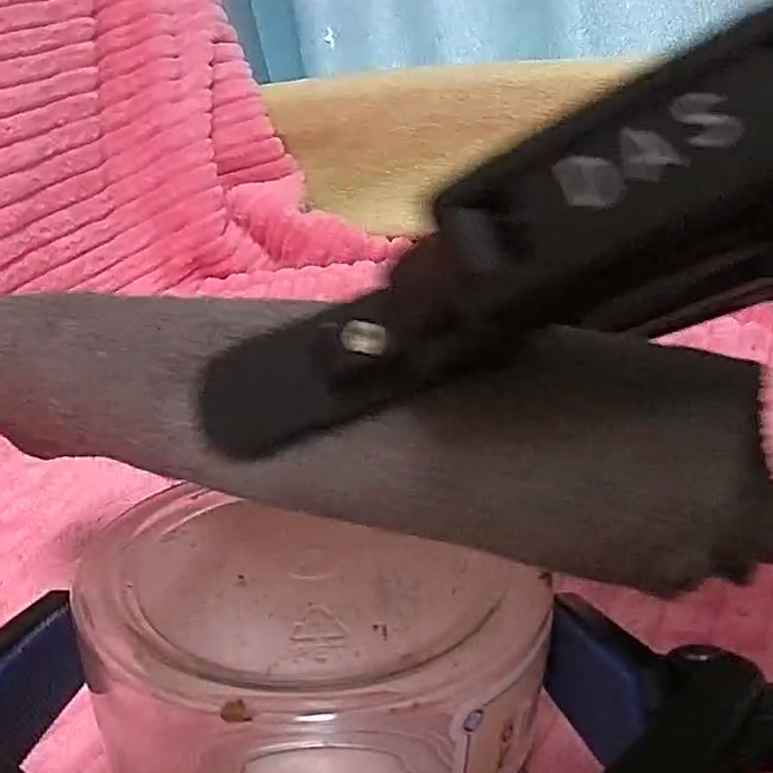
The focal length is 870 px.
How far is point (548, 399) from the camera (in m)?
0.136
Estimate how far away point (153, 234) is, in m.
0.620
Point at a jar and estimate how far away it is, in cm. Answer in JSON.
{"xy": [294, 679], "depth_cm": 11.4}
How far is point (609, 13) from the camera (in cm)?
69.9
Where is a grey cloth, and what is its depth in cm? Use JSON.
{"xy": [614, 461], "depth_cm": 13.1}
